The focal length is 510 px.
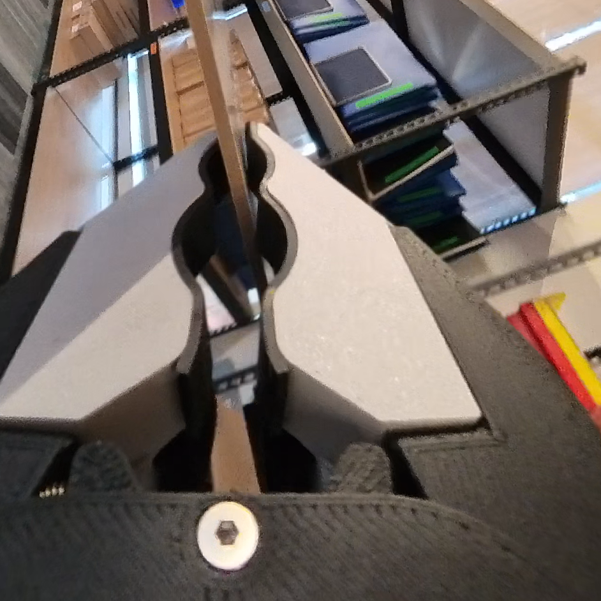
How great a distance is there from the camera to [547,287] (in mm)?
1739

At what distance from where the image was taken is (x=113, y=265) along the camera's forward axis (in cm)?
8.6

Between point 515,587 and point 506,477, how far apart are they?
1.3 cm

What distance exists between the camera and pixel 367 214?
0.328ft

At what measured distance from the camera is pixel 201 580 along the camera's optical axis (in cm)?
5.4

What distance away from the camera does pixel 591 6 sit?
226.3 cm

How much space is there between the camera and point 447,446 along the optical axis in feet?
0.230

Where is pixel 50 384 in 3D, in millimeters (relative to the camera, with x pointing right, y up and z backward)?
(-34, -10, -70)

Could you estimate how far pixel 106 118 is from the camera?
2.689 m

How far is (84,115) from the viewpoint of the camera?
2.397 metres

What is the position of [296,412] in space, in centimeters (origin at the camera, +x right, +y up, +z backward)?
(-0.1, -1.4, -7.7)

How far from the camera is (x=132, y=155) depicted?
2.595m

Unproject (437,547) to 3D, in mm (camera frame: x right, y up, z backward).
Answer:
(13, -22, -58)
